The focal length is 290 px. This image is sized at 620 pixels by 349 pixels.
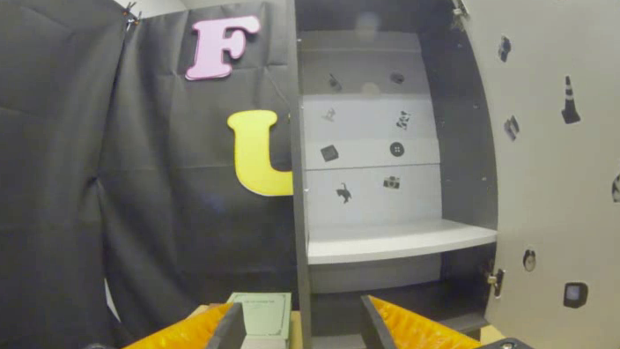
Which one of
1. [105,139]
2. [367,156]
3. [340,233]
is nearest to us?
[340,233]

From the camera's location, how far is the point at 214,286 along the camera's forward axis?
2.956 ft

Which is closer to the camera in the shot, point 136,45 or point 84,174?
point 84,174

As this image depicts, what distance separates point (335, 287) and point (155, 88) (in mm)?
1023

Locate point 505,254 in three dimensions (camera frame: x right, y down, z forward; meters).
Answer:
(0.342, 0.162, 0.387)

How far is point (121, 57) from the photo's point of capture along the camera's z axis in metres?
0.93

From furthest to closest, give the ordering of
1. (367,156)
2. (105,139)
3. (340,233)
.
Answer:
(105,139) > (367,156) > (340,233)

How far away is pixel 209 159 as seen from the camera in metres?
0.93

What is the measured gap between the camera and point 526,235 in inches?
13.27

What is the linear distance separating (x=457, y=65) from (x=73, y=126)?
1.22 meters

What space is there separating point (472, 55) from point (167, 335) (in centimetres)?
65.9

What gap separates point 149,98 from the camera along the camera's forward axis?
943mm

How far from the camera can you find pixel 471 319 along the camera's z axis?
0.42 meters

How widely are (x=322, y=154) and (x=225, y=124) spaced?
0.42m

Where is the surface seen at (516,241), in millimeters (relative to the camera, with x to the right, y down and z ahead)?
(341, 129, 362)

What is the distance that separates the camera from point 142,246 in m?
0.88

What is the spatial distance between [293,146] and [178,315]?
3.153ft

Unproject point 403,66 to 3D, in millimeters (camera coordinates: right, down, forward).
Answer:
(283, -362, 751)

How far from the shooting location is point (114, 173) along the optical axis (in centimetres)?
87.5

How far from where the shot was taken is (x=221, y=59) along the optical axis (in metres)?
0.99

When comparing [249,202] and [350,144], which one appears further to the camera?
[249,202]

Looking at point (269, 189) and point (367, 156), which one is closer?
point (367, 156)

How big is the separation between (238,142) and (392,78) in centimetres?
55.2
